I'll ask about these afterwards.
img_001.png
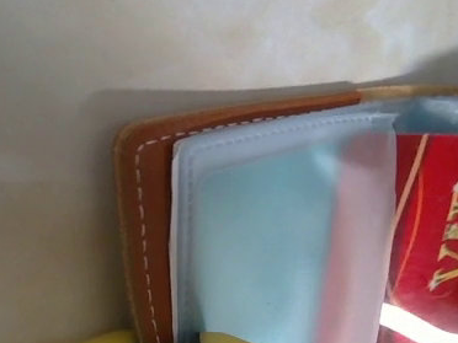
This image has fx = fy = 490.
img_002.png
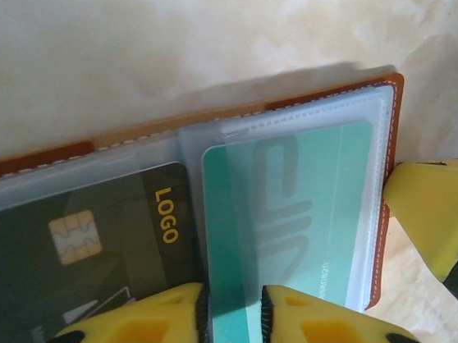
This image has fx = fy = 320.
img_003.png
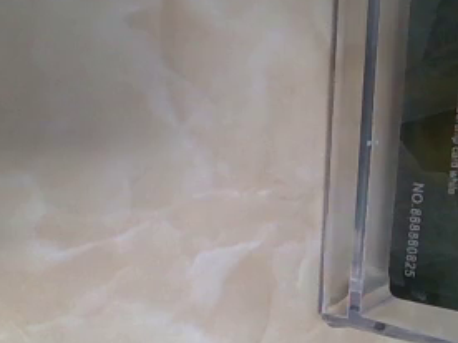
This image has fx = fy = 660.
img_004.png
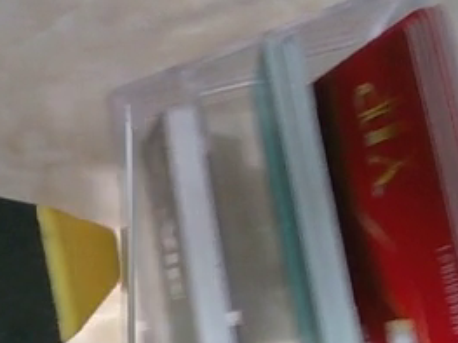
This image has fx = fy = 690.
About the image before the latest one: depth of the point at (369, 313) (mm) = 191
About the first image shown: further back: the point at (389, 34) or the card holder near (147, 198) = point at (389, 34)
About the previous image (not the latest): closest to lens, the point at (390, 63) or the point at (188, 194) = point at (188, 194)
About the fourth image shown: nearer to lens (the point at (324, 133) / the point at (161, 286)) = point at (324, 133)
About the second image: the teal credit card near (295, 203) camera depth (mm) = 98
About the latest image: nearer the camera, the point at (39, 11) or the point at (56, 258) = point at (56, 258)
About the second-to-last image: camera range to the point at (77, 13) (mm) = 113
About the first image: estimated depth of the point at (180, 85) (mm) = 82
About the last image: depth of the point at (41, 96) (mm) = 286
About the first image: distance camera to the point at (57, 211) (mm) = 75
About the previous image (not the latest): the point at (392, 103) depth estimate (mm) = 169
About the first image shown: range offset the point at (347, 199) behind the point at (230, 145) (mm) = 22
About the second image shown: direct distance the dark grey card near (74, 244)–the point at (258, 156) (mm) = 49
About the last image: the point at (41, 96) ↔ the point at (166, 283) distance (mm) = 98
